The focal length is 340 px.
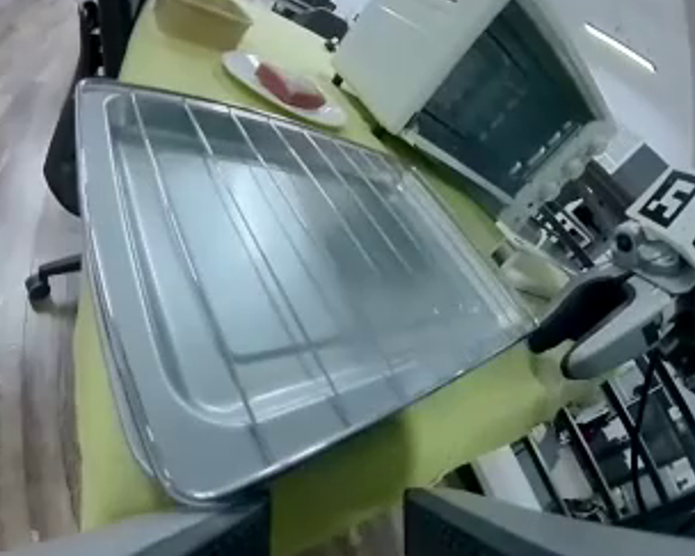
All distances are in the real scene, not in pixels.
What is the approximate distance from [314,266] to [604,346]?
21.4cm

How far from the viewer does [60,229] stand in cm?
87.5

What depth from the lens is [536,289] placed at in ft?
1.269

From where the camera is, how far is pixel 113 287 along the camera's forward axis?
9.9cm

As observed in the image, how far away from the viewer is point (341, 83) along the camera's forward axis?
557 mm

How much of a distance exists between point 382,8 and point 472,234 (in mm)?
375

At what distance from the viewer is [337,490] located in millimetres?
116

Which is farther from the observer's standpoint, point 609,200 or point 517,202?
point 609,200

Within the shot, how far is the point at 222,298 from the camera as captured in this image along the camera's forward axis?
0.436ft

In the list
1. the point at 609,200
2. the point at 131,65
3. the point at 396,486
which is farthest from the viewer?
the point at 609,200

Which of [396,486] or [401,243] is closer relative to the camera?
[396,486]

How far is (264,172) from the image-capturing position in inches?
8.59

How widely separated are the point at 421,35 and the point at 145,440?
502 mm

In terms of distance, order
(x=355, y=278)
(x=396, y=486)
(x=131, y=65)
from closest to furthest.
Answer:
1. (x=396, y=486)
2. (x=355, y=278)
3. (x=131, y=65)

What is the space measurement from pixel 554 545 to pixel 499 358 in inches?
8.87

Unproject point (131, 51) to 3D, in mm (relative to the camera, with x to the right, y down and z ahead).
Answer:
(-190, -211, 258)

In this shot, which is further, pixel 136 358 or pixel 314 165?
pixel 314 165

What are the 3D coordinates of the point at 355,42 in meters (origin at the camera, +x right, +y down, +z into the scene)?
(0.015, -0.378, 0.511)

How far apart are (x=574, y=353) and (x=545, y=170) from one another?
0.491 meters

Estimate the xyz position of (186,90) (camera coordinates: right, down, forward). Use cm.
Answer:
(-12.9, -15.7, 25.6)

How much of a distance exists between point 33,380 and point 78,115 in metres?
0.803

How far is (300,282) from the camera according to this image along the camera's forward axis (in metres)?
0.167

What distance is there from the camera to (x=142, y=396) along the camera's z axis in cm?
8.4
